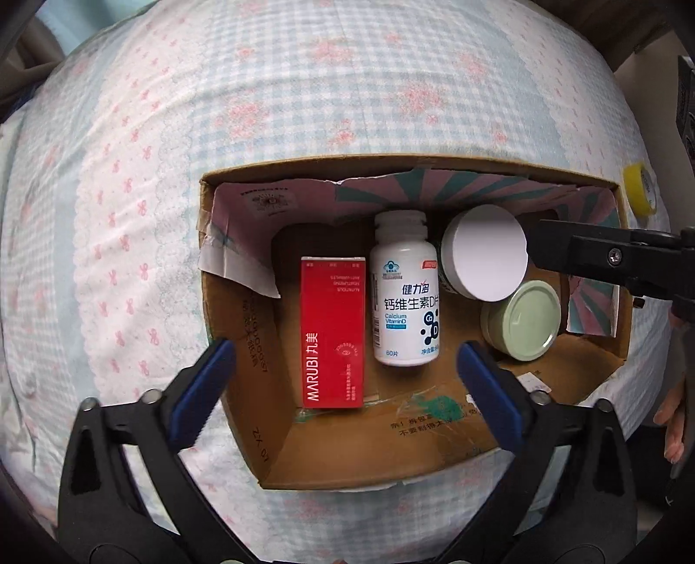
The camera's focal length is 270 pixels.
distance from the cardboard box located at (416, 425) to the red carton located at (331, 296) is roughly 105 mm
The physical width of the red carton comes out to 39 mm.
In camera coordinates, the white round lid located at (483, 243) has a depth of 164 mm.
The distance separating the white round lid located at (483, 243) and the white bottle located at (402, 259) is roughly 59 mm.
